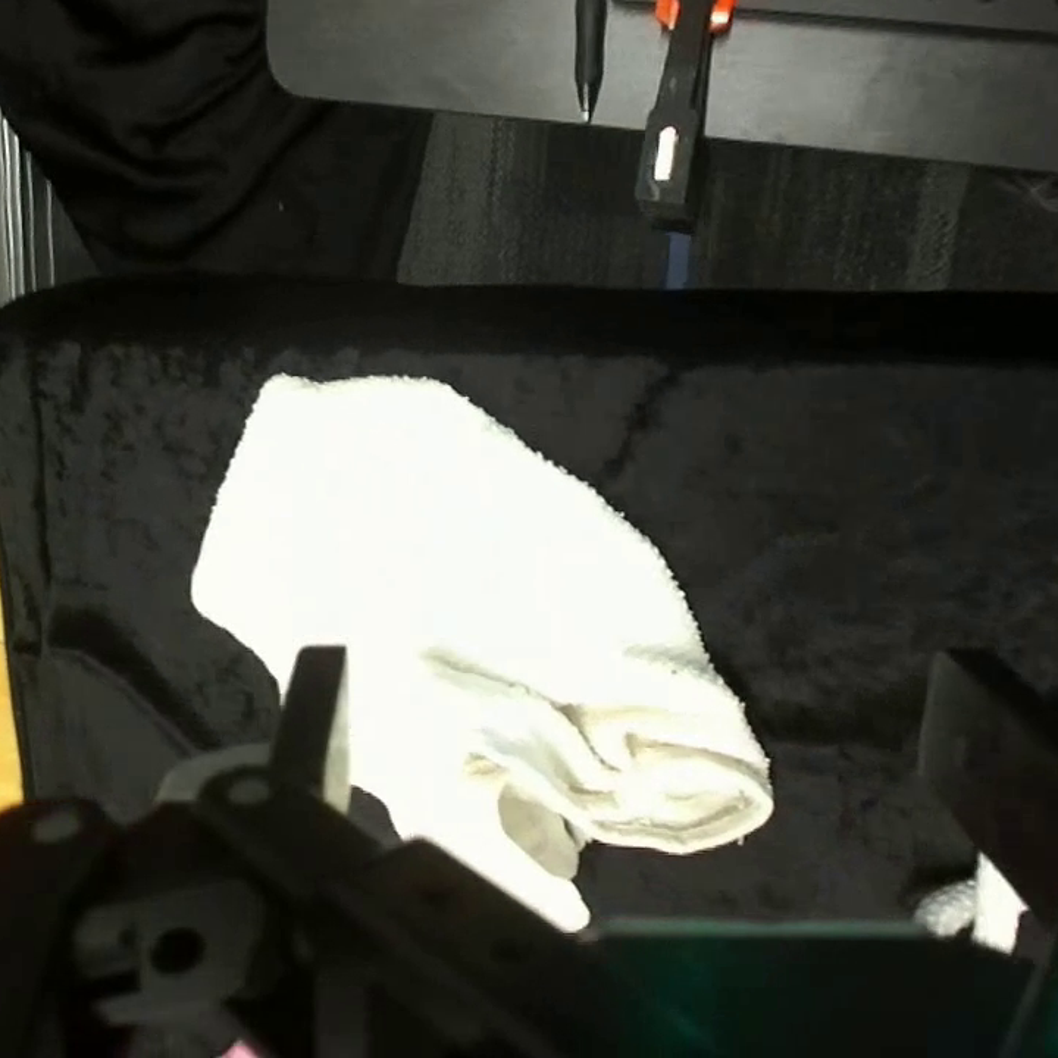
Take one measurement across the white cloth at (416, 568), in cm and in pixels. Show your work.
True span ~ 23.5 cm
Endpoints: (260, 393), (669, 851)
Span in the image = sqrt((669 - 260)**2 + (851 - 393)**2) = 614 px
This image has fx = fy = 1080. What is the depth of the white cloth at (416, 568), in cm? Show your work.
Depth = focal length * true span / span in the image = 1080 * 23.5 / 614 = 41.3 cm
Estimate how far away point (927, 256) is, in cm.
119.5
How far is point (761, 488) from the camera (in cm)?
38.8
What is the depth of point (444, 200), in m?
1.326
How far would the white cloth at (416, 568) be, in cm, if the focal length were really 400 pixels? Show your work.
Depth = focal length * true span / span in the image = 400 * 23.5 / 614 = 15.3 cm
